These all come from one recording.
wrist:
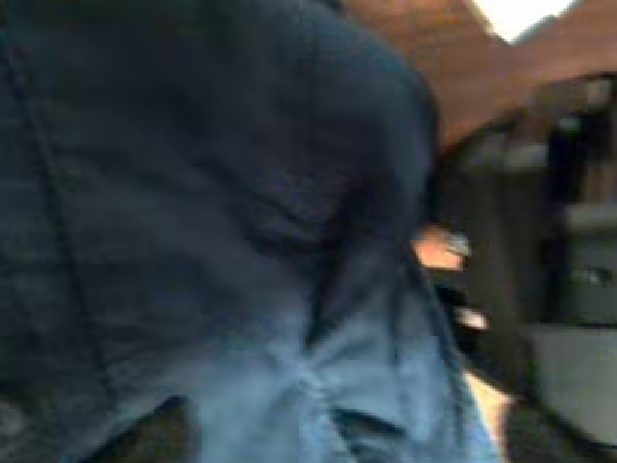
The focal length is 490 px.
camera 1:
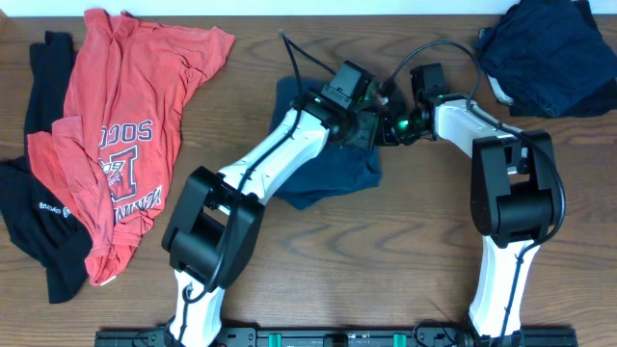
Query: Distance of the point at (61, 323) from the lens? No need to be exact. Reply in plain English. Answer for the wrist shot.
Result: Its depth is about 138 millimeters.
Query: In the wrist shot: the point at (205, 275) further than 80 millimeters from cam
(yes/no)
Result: Yes.
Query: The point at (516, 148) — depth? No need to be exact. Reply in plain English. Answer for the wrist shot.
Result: It's about 98 millimeters away.
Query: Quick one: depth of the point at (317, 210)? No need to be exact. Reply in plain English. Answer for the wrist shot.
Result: Depth: 159 millimeters.
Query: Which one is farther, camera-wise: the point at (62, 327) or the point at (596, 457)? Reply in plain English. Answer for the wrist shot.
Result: Looks like the point at (62, 327).
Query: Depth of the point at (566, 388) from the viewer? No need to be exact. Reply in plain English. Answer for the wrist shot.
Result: 94 millimeters from the camera.
